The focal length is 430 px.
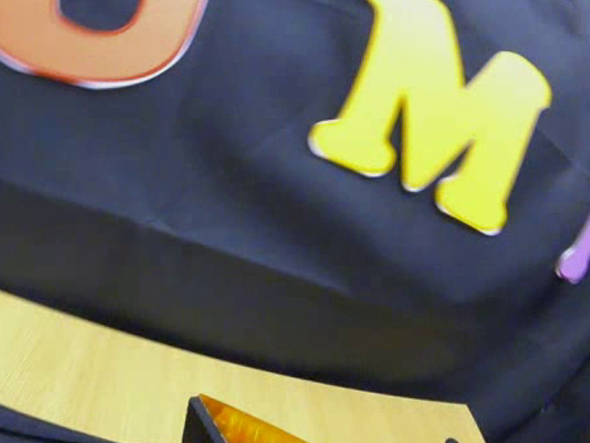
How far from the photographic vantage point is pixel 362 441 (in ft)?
1.898

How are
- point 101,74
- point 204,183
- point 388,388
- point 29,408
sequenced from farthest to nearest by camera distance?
point 388,388 > point 204,183 > point 101,74 > point 29,408

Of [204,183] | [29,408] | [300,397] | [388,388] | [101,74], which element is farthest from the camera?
[388,388]

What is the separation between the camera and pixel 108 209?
17.73 inches

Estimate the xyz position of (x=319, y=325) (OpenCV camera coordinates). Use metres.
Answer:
(0.044, 0.164, 0.600)

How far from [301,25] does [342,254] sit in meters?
0.320

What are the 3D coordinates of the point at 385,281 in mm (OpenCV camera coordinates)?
(135, 91, 595)

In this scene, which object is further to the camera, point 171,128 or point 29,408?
point 171,128

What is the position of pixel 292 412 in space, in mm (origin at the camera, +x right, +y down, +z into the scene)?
(20, 300, 555)

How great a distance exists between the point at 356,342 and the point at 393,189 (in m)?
0.260

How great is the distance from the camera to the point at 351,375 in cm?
66.4

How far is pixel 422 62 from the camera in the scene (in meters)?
0.504

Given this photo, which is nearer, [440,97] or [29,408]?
[29,408]

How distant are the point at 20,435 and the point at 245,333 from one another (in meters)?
0.342

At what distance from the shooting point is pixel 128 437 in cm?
35.8

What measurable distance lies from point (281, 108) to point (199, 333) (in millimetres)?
349

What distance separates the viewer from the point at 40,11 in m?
0.360

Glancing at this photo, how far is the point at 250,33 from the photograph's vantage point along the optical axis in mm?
437

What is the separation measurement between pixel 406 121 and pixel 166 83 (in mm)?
301

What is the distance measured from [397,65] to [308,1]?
13.6cm

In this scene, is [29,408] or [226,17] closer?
[29,408]

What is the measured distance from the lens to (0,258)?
438 mm

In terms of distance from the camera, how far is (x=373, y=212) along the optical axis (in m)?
0.551
